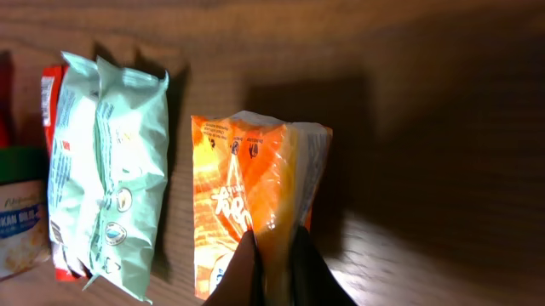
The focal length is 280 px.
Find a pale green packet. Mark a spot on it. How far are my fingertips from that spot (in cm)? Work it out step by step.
Where the fingertips would meet: pixel (269, 253), depth ≈ 9.5 cm
Pale green packet: pixel (114, 242), depth ≈ 14.4 cm
Ahead = object depth - fingertip depth = 14.4 - 9.5 = 4.9 cm
Right of the fingertips ≈ -8.2 cm
Down from the fingertips ≈ 1.3 cm
Total distance = sqrt(ahead^2 + right^2 + down^2) = sqrt(4.9^2 + (-8.2)^2 + 1.3^2) = 9.6 cm
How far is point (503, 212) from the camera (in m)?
0.087
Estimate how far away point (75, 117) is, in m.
0.142
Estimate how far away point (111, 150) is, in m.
0.139
